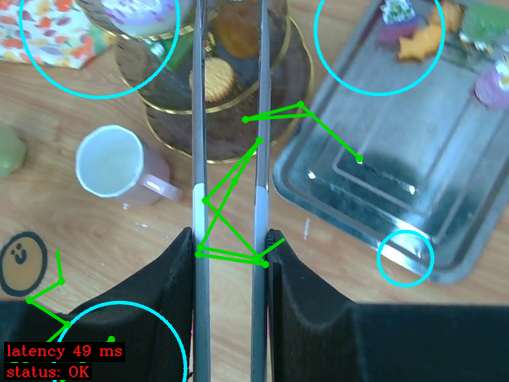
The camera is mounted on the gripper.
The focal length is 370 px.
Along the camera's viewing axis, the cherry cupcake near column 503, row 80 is 0.441m out.
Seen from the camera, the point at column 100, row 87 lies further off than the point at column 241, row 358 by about 0.113m.
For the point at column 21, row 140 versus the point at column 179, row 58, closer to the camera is the point at column 179, row 58.
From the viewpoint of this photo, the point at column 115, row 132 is 0.425m away.
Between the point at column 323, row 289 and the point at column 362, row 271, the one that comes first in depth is the point at column 323, row 289.
